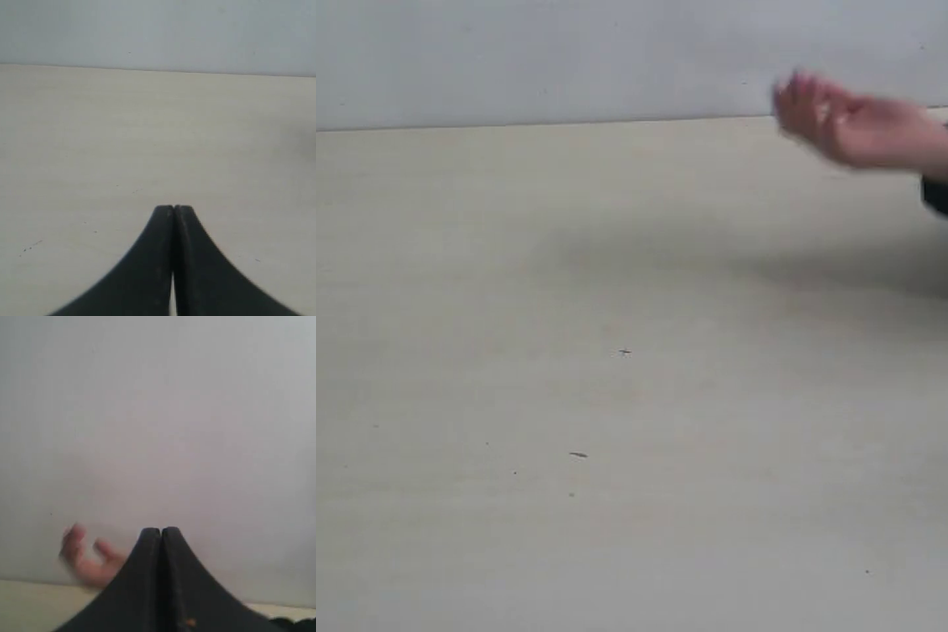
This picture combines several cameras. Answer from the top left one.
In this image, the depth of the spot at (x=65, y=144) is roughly 0.447 metres.
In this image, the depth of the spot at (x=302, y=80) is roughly 0.643 metres.
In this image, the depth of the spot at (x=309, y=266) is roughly 0.308 metres.
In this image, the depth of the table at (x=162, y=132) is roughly 0.479 metres.
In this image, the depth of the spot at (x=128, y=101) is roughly 0.549 metres.
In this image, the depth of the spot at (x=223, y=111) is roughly 0.533 metres.
